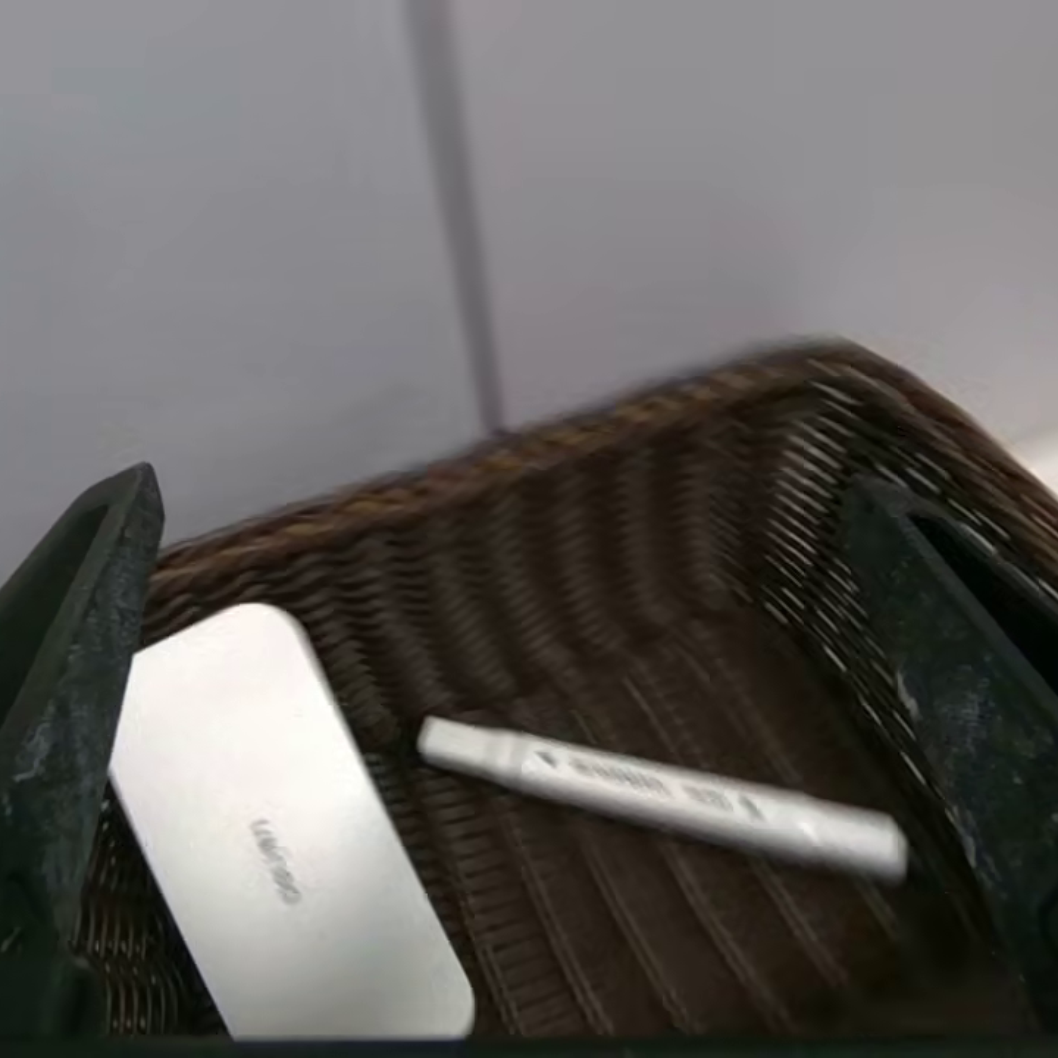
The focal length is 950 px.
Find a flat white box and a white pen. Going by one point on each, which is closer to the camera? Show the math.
Flat white box: at (287, 867), depth ≈ 23.7 cm
White pen: at (664, 795), depth ≈ 27.9 cm
Depths: 23.7 < 27.9
Closer to the camera: flat white box
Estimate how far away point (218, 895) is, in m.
0.24
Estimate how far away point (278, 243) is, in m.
0.21
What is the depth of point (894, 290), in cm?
28.0
